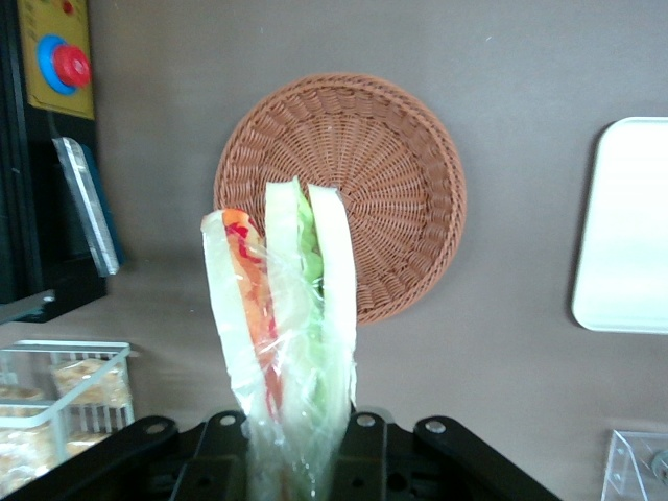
pixel x=487, y=287 depth value (centimetres) = 53.2
farther from lens, the sandwich at x=287, y=312 or pixel x=612, y=268 = pixel x=612, y=268
real distance the sandwich at x=287, y=312 to pixel x=639, y=360 (centimetres) = 60.2
